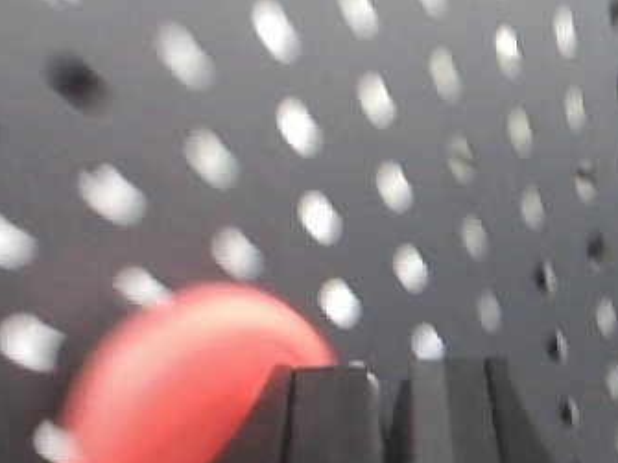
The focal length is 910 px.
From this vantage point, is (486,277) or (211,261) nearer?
(211,261)

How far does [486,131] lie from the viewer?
16.1 cm

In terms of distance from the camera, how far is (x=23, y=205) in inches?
4.87

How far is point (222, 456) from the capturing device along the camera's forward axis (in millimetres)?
91

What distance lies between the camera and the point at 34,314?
5.00 inches

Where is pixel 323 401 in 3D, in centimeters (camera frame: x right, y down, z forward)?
(0.2, 1.9, 10.2)

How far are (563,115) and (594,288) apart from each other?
38 millimetres

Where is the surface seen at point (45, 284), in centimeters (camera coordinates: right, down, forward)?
(-3.5, 0.7, 12.7)

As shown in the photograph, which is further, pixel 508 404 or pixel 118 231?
pixel 118 231

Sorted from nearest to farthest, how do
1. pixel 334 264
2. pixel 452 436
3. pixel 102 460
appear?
1. pixel 452 436
2. pixel 102 460
3. pixel 334 264

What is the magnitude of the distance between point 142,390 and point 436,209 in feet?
0.20

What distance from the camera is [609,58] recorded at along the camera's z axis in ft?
0.57

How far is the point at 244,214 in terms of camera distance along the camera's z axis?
140 millimetres

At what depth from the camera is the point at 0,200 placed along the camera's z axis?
0.12 meters

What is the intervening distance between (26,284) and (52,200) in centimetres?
1.2

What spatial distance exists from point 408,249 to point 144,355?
0.05 metres

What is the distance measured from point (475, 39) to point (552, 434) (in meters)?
0.08

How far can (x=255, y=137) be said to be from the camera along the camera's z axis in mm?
138

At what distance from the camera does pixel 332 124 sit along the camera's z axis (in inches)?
5.68

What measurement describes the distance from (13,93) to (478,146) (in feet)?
0.26

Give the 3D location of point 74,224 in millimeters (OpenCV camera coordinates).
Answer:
(-32, -1, 128)

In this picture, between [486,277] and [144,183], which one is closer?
[144,183]

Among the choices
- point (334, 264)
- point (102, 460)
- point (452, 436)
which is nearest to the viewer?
point (452, 436)
